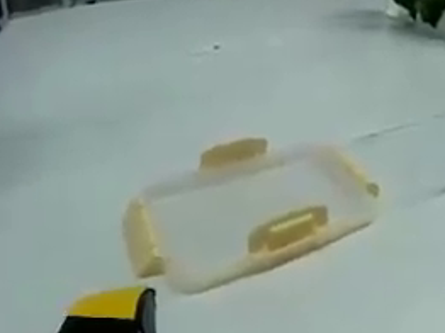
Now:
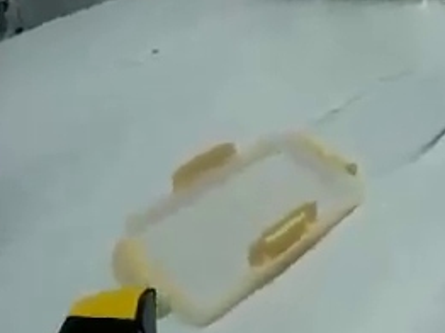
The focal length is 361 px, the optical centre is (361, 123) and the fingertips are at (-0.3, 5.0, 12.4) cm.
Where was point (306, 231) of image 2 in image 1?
[313, 233]
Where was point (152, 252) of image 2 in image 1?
[159, 219]
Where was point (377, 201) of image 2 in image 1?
[393, 223]
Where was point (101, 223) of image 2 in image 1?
[119, 183]
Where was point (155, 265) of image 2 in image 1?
[160, 231]
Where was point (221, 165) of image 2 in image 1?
[250, 159]
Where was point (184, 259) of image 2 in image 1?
[189, 232]
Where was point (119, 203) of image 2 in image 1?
[141, 169]
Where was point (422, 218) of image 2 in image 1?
[432, 248]
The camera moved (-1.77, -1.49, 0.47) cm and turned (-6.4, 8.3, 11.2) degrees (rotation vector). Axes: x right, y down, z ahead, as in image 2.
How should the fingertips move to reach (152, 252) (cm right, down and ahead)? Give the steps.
Same point in image 1: (159, 219)
Lens distortion: too large to triangulate
Depth by eye ≈ 21.6 cm
Right of the camera ≈ -15.1 cm
Down from the camera ≈ 9.3 cm
Offset = (right, down, depth) − fingertips = (-15.1, 9.3, 21.6) − (-0.3, 5.0, 12.4) = (-14.8, 4.3, 9.2) cm
Is that point where the fingertips would close? no
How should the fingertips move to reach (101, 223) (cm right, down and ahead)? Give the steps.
Same point in image 1: (119, 183)
Lens distortion: too large to triangulate
Depth by eye ≈ 22.7 cm
Right of the camera ≈ -21.1 cm
Down from the camera ≈ 8.1 cm
Offset = (right, down, depth) − fingertips = (-21.1, 8.1, 22.7) − (-0.3, 5.0, 12.4) = (-20.8, 3.1, 10.3) cm
Is that point where the fingertips would close? no
